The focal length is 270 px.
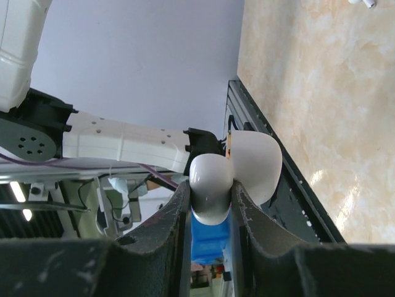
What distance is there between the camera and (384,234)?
0.702 feet

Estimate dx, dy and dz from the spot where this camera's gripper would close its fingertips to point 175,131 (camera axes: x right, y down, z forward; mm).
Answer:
(-47, -52, 332)

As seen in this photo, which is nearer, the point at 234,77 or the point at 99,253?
the point at 99,253

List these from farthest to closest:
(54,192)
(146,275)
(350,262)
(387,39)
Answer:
(54,192) > (387,39) > (146,275) > (350,262)

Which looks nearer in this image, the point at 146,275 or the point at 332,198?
the point at 146,275

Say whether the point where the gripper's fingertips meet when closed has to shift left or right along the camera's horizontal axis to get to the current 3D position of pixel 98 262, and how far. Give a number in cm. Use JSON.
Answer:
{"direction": "left", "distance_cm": 2.3}

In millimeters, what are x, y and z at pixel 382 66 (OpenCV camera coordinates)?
(155, -69, 209)

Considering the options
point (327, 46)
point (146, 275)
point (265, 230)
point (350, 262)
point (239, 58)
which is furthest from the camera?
point (239, 58)

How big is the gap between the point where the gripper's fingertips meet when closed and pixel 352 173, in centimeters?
17.9

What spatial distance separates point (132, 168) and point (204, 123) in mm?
279

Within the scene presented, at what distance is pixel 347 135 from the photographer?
0.258 m

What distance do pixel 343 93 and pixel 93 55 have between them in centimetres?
61.1

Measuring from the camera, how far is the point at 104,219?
2.565 feet

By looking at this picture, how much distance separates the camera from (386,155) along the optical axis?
0.210 m

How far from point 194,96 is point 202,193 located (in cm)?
66.5

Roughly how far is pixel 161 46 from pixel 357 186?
0.584 meters

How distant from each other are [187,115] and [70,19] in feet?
1.215

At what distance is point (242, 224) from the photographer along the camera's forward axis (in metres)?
0.088

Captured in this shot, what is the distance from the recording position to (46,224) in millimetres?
4159

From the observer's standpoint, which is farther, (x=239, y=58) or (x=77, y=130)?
(x=239, y=58)

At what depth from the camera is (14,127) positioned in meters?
0.374

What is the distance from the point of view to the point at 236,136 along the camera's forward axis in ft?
0.476

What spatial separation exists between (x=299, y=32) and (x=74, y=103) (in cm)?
61.6

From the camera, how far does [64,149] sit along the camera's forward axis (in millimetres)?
420

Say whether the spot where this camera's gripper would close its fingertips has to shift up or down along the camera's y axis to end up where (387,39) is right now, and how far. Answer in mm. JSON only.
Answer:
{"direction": "up", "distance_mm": 111}

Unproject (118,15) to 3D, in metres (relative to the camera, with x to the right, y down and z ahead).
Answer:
(-0.182, -0.309, 0.639)

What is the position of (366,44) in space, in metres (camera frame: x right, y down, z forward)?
(0.153, -0.093, 0.226)
